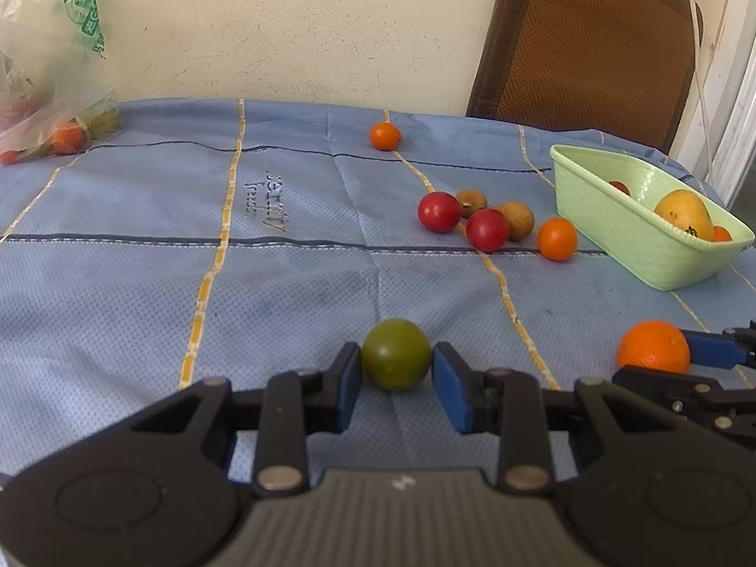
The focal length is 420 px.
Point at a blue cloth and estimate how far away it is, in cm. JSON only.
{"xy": [70, 329], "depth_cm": 14.2}
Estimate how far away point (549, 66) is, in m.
0.455
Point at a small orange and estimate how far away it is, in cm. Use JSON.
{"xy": [653, 344], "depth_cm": 17.5}
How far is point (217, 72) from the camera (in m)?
0.391
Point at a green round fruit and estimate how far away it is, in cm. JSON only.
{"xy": [397, 347], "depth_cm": 14.8}
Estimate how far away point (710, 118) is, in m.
0.544
